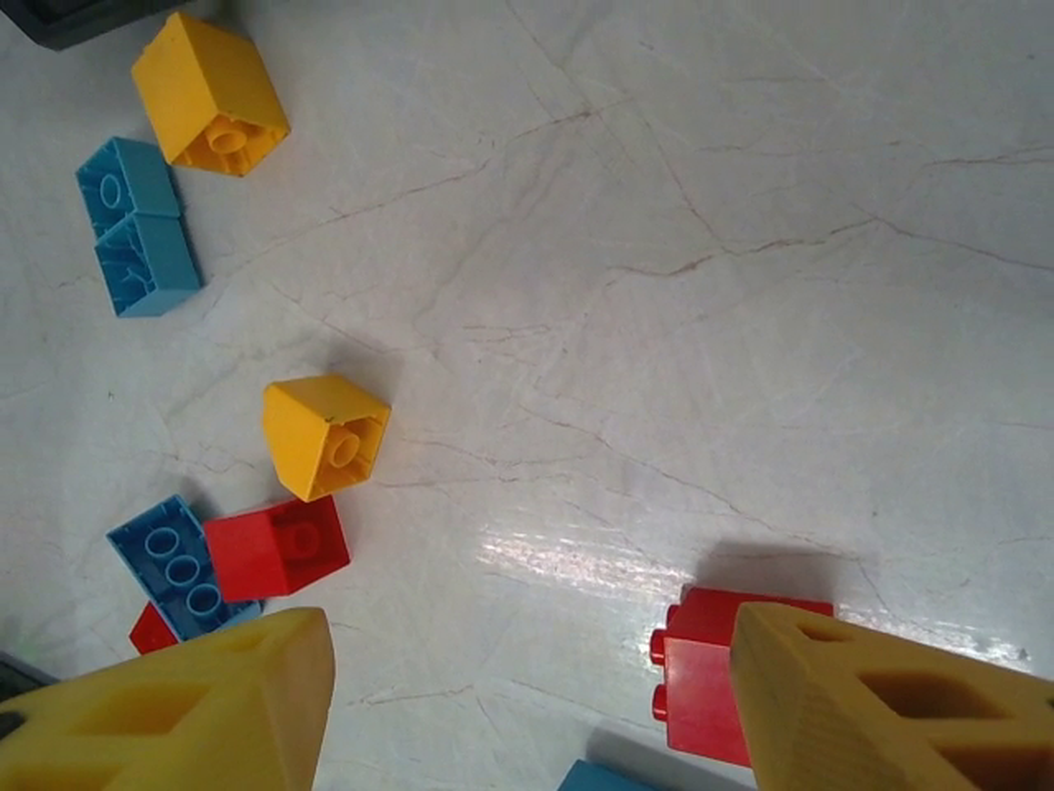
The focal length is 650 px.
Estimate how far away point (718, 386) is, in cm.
17.9
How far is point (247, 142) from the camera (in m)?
0.24
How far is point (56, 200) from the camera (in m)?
0.32
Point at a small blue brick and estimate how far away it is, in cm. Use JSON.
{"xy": [122, 180], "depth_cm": 25.9}
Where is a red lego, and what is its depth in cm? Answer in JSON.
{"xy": [272, 551], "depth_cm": 22.8}
